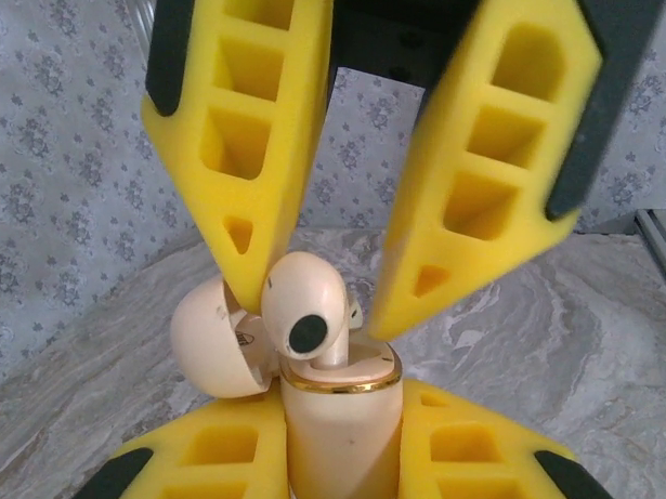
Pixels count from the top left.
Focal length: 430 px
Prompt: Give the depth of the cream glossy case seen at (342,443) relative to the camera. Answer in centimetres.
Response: Looks like 6.7 cm.

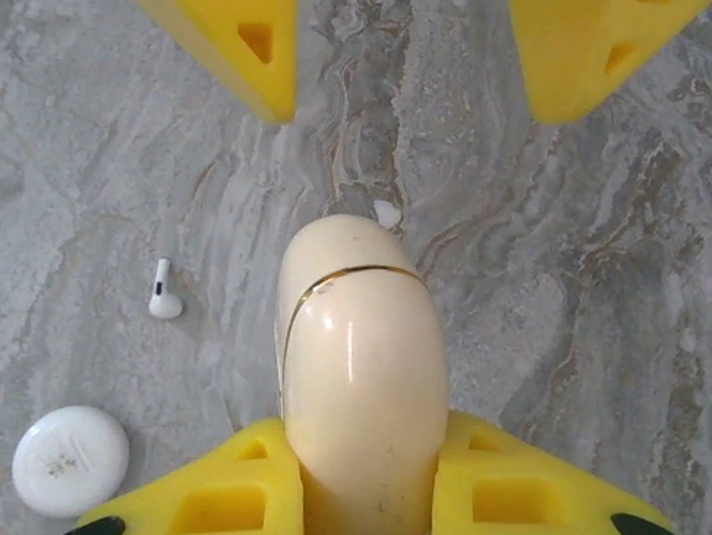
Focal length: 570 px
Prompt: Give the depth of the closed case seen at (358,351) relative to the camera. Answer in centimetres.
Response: Looks like 7.4 cm.

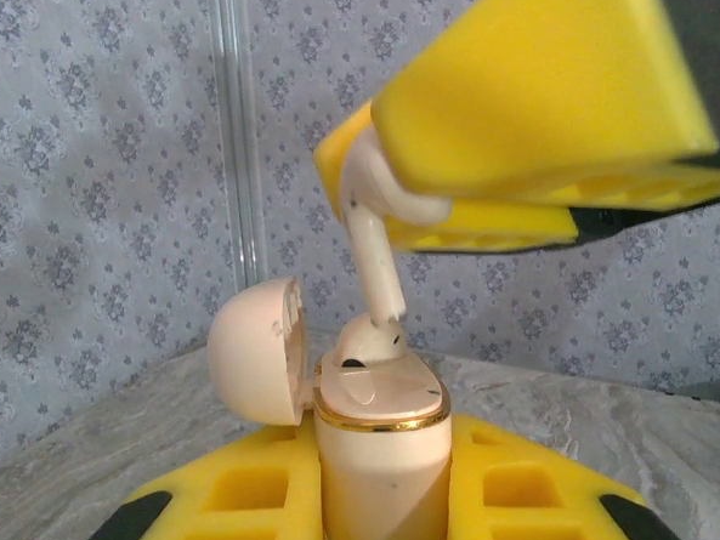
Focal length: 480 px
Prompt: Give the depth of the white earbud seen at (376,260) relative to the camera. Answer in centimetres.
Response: Looks like 7.1 cm.

